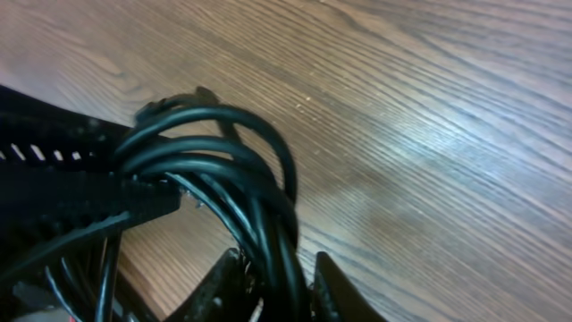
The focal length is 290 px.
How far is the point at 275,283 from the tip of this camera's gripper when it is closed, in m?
0.014

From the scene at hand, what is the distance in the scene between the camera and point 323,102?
0.250m

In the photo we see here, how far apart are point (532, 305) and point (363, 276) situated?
0.347ft

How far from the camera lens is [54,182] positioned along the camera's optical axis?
0.069 meters

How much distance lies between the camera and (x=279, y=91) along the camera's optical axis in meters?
0.269

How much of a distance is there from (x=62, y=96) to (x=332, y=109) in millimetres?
408

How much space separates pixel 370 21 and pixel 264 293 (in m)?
0.230

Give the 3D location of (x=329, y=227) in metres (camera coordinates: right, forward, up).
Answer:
(0.038, 0.242, -0.057)

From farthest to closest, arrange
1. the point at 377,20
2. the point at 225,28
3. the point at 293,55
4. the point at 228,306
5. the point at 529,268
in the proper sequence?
the point at 225,28 → the point at 293,55 → the point at 377,20 → the point at 529,268 → the point at 228,306

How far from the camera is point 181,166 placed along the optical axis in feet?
0.263

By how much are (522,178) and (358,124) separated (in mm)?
115

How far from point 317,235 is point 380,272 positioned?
5.6 centimetres

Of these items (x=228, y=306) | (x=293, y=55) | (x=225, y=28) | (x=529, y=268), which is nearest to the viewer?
(x=228, y=306)

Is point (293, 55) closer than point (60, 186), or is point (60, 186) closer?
point (60, 186)

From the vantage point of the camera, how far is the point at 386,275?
8.72 inches

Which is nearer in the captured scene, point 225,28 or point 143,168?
point 143,168

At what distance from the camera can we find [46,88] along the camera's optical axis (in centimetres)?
44.0

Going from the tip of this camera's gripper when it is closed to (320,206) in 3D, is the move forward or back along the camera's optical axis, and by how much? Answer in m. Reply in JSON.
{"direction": "forward", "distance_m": 0.152}

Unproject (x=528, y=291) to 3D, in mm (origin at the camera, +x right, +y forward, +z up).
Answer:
(158, 185, -85)

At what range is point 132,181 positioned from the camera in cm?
8.2

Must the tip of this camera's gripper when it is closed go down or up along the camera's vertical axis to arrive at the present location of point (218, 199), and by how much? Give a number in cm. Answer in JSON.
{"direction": "up", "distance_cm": 2.3}

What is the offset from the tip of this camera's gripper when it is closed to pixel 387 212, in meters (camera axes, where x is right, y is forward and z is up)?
(0.080, 0.129, -0.006)

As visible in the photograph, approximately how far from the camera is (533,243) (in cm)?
18.6

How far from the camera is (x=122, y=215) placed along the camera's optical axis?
0.088 meters

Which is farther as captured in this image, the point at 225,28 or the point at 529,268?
the point at 225,28

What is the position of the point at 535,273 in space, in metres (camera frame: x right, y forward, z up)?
(0.162, 0.184, -0.073)

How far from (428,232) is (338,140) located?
97 millimetres
